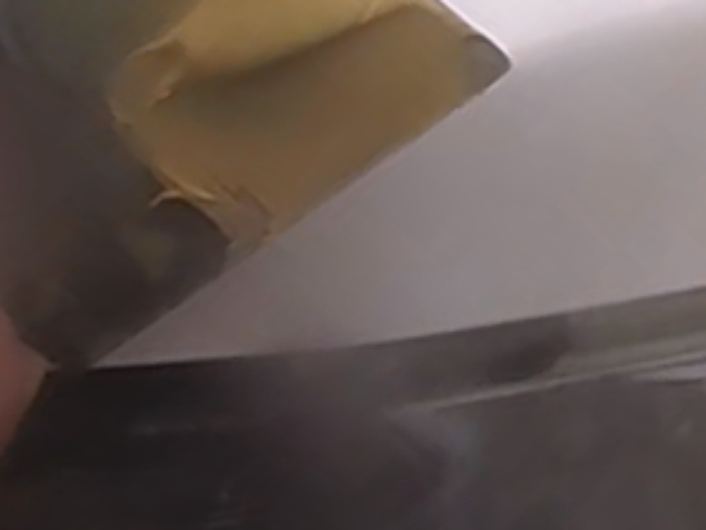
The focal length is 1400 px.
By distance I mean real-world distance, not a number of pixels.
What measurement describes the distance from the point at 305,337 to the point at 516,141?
0.072 metres

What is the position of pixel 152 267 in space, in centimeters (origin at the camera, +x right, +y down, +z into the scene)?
(-3.8, 0.0, 27.3)

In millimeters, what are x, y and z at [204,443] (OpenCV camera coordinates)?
(-43, 51, 422)

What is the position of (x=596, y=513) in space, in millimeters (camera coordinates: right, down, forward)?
(77, 78, 448)

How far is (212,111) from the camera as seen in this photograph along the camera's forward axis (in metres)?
0.241

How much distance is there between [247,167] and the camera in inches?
9.93

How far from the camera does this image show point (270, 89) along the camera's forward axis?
0.236m

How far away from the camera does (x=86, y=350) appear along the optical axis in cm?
29.3

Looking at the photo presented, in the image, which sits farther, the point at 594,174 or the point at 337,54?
the point at 594,174

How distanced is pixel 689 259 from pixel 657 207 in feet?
0.052

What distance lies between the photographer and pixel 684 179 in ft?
1.069

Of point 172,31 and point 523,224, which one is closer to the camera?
point 172,31

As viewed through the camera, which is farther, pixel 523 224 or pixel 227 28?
pixel 523 224

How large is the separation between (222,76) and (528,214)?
0.121 meters

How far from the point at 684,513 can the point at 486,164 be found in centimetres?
17.6

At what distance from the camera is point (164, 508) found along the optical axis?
45.6cm

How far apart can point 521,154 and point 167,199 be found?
0.101 m

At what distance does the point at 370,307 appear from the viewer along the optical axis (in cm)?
34.6

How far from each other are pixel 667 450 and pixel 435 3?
23.0 cm

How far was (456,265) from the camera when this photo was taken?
34.1 centimetres

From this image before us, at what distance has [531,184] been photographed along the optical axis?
0.331m
